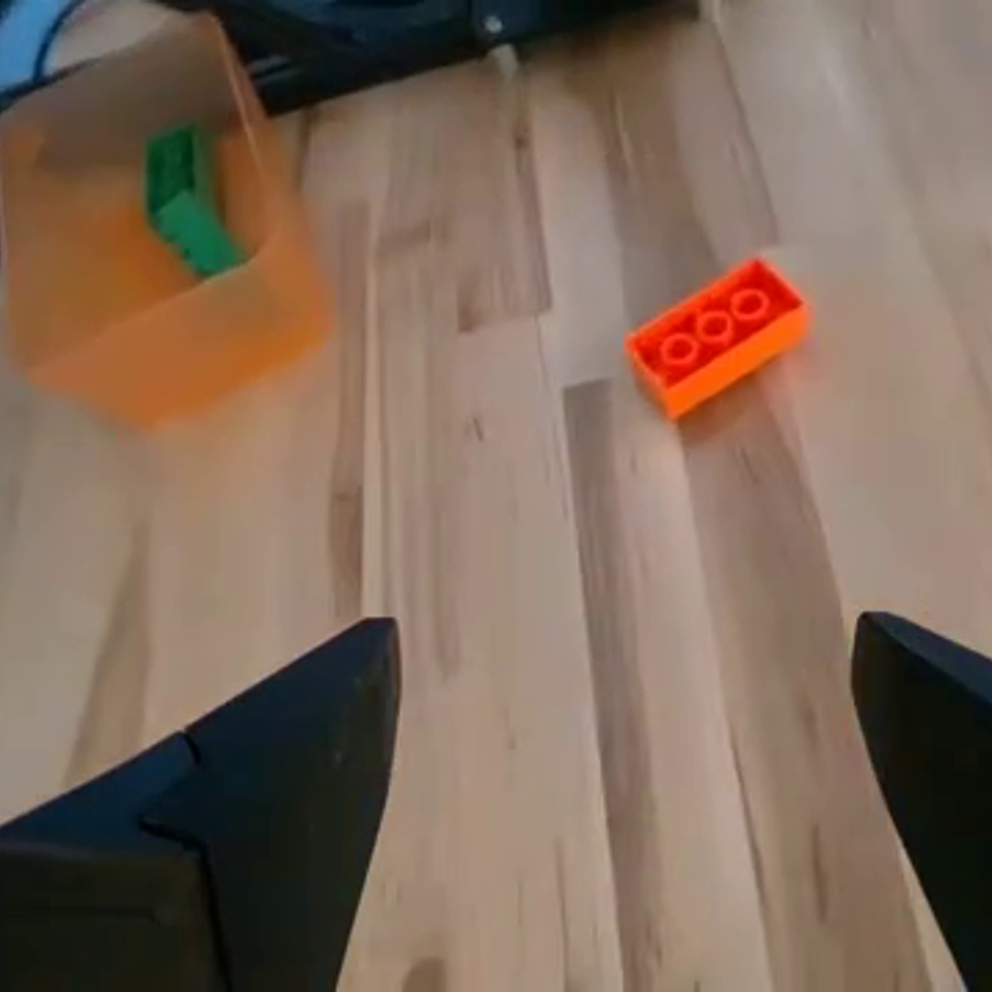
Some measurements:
**By how much should the gripper move forward to bring its tips level with the red-orange block?**
24.6 centimeters.

**How far must I translate sideways so my jaws align with the red-orange block?**
Should be 5.2 centimeters right.

